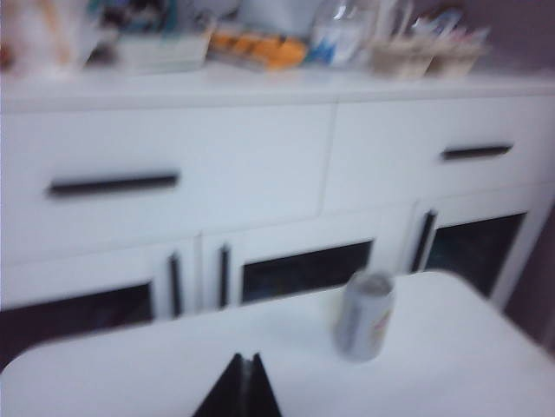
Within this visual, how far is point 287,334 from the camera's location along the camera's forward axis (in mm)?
580

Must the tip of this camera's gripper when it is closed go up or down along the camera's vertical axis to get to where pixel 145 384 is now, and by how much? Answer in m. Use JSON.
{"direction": "down", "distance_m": 0.180}

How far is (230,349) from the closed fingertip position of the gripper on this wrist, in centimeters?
48.5

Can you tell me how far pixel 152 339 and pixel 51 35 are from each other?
0.405 metres

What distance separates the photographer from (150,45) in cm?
51.1

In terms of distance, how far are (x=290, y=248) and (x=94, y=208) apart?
1.029ft

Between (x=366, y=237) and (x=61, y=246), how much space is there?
493 millimetres

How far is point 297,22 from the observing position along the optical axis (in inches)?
30.71

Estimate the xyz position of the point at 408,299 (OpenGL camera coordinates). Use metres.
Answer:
(0.209, -0.151, -0.665)

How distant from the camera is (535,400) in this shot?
1.673ft

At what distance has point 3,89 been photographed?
409mm

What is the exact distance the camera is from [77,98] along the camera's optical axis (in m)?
0.439

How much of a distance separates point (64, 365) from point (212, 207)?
27.7cm

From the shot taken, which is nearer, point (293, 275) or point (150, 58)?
point (150, 58)

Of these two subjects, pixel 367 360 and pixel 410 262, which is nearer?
pixel 367 360

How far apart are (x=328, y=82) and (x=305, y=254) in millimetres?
292

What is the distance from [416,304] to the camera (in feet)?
2.150

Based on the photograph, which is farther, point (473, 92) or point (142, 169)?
point (473, 92)

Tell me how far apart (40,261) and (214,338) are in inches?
9.96

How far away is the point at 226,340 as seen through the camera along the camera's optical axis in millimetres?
561

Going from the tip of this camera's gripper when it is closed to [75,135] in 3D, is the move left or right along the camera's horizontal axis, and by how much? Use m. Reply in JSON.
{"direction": "left", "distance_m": 0.233}

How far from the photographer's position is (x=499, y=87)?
0.665m

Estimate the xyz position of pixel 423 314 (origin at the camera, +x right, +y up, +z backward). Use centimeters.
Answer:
(22.4, -16.9, -63.8)

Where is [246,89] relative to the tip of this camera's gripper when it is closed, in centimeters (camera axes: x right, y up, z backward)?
(-4.0, 19.2, -41.1)

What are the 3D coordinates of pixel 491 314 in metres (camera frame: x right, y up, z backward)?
(0.337, -0.172, -0.647)
